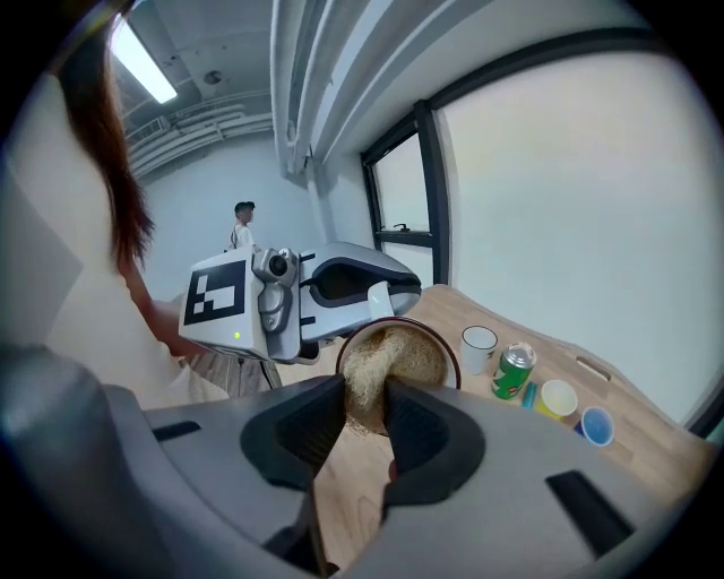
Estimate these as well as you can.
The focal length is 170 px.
Prompt: From the camera, how far is the point at (465, 221)?
Response: 88 cm

Prompt: Quick check: how far is the point at (236, 305) from the point at (299, 340)?
Response: 5 cm

Prompt: Check if the point at (236, 305) is closer to camera than the point at (257, 227).
Response: yes

Prompt: What's the 3D distance the point at (404, 249) to the point at (465, 221)?
Response: 64 cm

Prompt: How far apart, point to point, are the point at (471, 319) and the point at (257, 227)?
Response: 257 cm

Prompt: Which lies at a shorter distance from the camera: the point at (299, 340) or the point at (471, 319)?
Response: the point at (299, 340)

